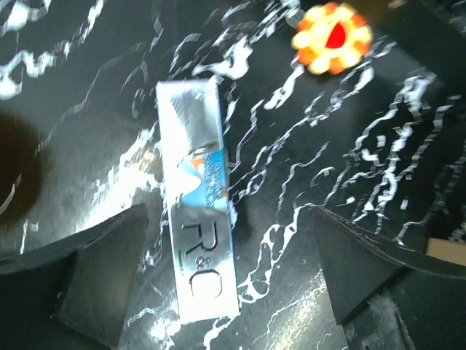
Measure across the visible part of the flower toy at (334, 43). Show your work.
True size ≈ 6.6 cm
Edge pixels: (303, 16), (357, 62)
Size in the image = √((357 - 303)² + (62 - 16)²) = 71 px
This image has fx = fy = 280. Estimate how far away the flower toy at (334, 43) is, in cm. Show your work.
Depth = focal length · true size / size in the image = 280 · 6.6 / 71 = 26.0 cm
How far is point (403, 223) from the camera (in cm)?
28.6
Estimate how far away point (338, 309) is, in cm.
11.5
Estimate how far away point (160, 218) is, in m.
0.252
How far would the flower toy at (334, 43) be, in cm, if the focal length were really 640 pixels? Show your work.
Depth = focal length · true size / size in the image = 640 · 6.6 / 71 = 59.5 cm
